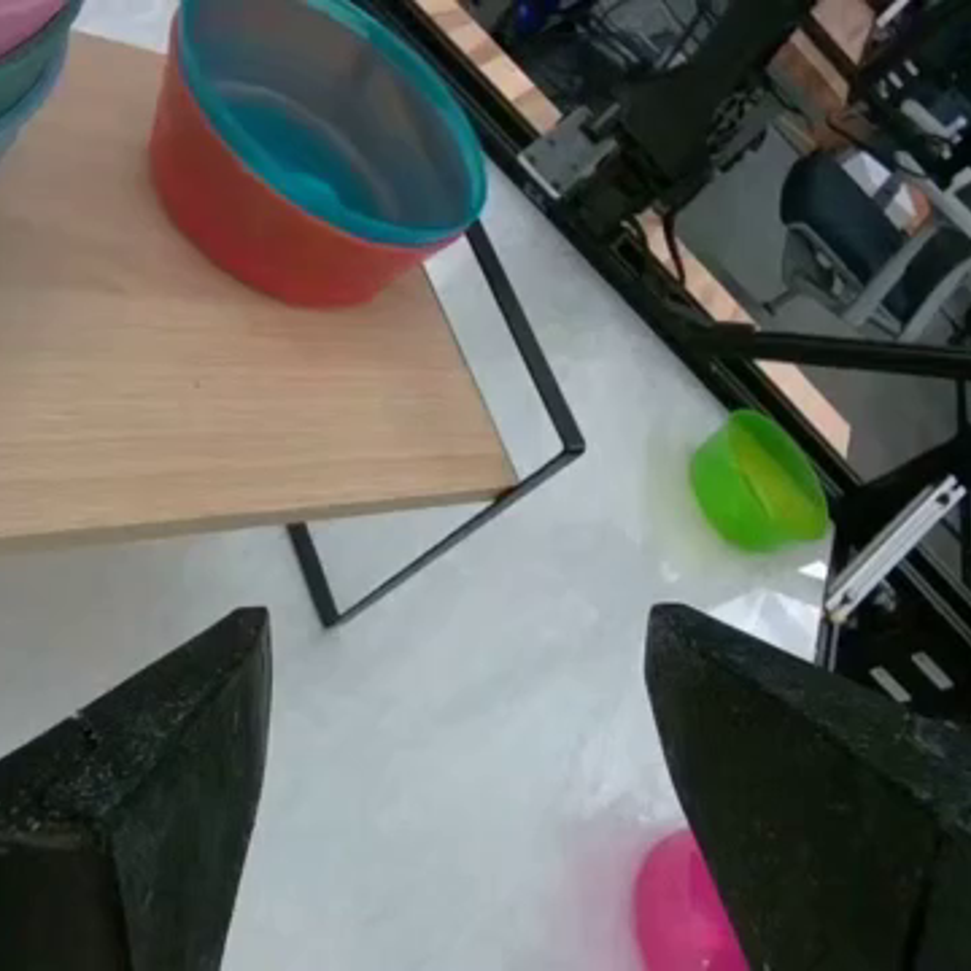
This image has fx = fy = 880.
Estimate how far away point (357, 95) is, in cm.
32.1
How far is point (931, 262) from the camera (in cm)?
233.1
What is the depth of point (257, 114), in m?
0.31
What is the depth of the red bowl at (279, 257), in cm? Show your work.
True span ~ 8.9 cm
Edge pixels: (158, 111), (380, 287)
Span in pixels = sqrt((380 - 158)**2 + (287 - 111)**2) = 283 px
Depth = focal length * true span / span in pixels = 880 * 8.9 / 283 = 27.7 cm
